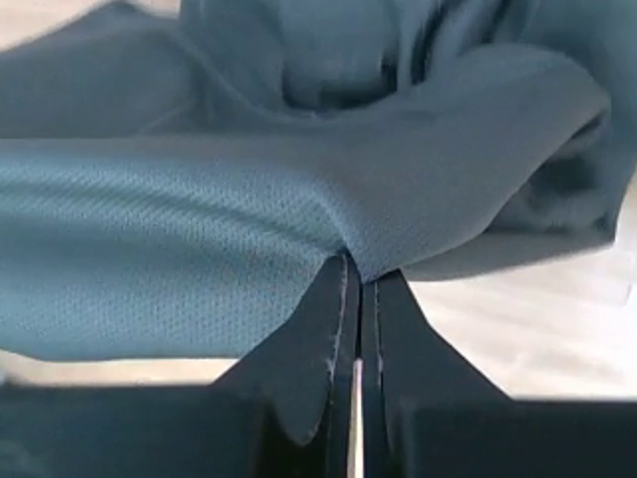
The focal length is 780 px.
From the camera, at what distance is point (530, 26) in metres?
0.29

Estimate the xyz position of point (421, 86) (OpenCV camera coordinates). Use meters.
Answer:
(0.040, -0.060, 0.299)

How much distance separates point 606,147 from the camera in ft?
0.91

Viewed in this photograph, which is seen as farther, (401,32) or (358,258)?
(401,32)

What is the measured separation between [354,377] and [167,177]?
86 millimetres

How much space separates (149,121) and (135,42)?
54 millimetres

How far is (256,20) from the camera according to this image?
34.9 centimetres

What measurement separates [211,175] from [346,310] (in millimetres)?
58

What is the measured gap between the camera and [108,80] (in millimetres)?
306

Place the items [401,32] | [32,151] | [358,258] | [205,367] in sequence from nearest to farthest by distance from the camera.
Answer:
[358,258] → [32,151] → [401,32] → [205,367]

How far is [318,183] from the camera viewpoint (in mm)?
141

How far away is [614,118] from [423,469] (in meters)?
0.27

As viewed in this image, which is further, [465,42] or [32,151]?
[465,42]

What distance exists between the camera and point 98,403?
3.6 centimetres

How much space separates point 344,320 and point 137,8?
332 mm

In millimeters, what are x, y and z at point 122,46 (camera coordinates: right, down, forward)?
(-82, -81, 326)

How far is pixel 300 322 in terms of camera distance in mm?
108

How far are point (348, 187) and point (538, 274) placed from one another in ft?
0.64

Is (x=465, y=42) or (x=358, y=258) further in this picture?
(x=465, y=42)

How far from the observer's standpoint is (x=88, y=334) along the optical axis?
6.97 inches

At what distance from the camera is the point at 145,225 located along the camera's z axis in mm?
169

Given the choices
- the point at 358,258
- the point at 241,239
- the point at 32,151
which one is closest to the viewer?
the point at 358,258

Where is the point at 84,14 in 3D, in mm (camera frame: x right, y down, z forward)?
(-120, -116, 402)
